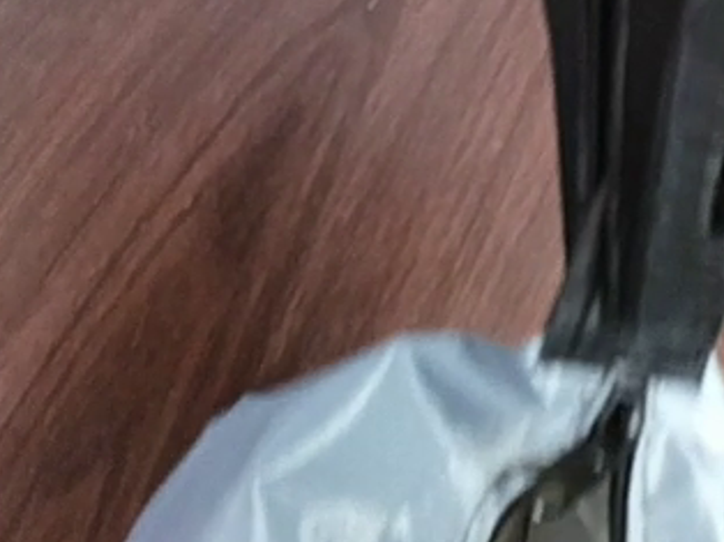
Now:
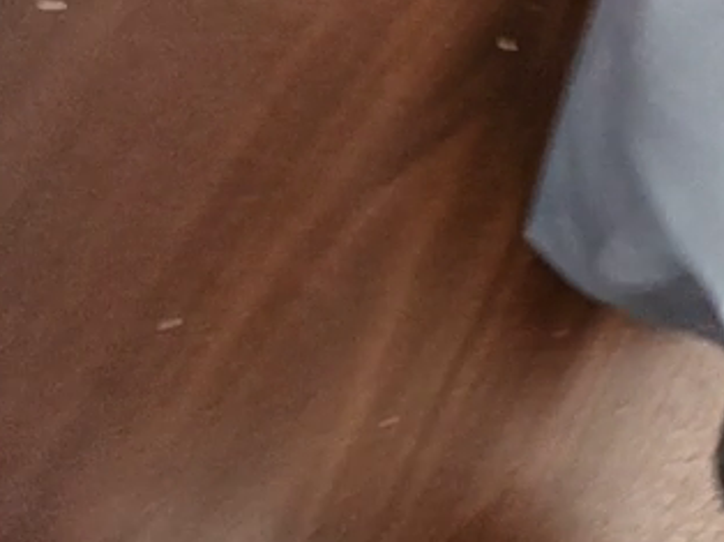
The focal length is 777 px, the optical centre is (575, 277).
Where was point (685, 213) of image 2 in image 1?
out of view
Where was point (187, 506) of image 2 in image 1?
out of view
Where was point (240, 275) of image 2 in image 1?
out of view
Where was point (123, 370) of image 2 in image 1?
out of view
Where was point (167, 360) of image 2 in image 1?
out of view
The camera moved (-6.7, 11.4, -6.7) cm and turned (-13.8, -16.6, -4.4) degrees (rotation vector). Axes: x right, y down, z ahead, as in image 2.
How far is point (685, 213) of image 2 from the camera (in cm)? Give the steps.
In image 1: out of view, so can't triangulate
Depth ≈ 14.8 cm
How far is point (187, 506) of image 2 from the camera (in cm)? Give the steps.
In image 1: out of view, so can't triangulate
Depth ≈ 20.4 cm
